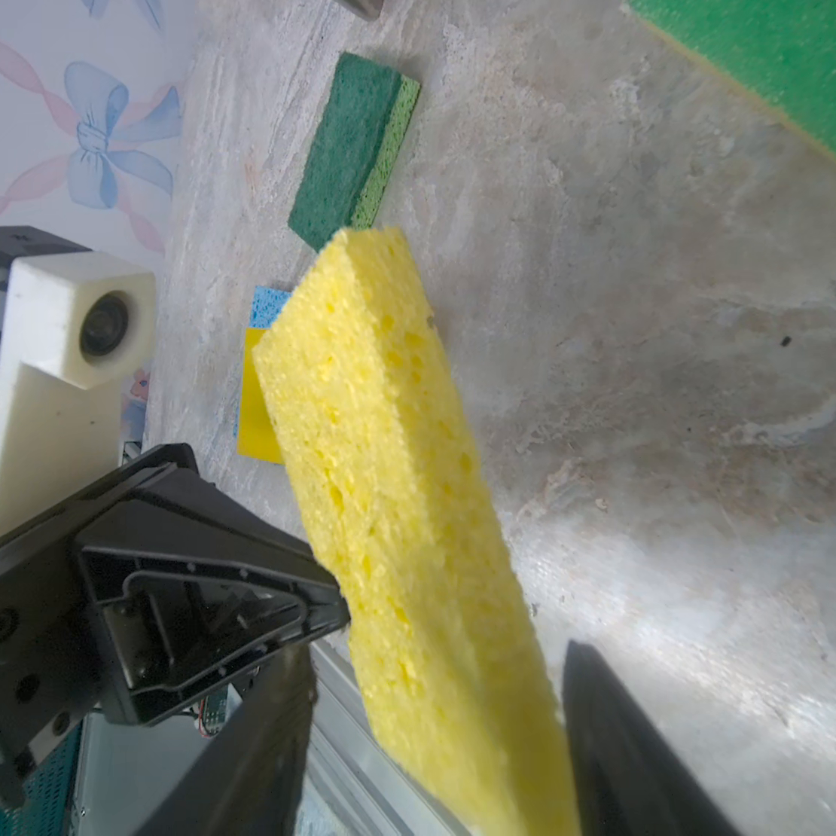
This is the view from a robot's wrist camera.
Question: Is the robot's tool lined up with the pale yellow foam sponge at 377,445, allowing 1 centimetre of error? Return a boolean.
Answer: false

Question: How far laterally do the gripper fingers have to travel to be aligned with the green-faced sponge at 372,96 in cm?
Answer: left 3.5 centimetres

Question: What advance is still needed to bring the fingertips level with the green-faced sponge at 372,96 in cm?
Answer: ~28.9 centimetres

Question: Determine the vertical component, in the gripper camera image, of the green-faced sponge at 372,96's offset from the gripper's pointing line. Answer in cm.
Answer: up 9.5 centimetres

Question: From this vantage point, how far off is the pale yellow foam sponge at 377,445 in cm?
Answer: ~11.6 centimetres

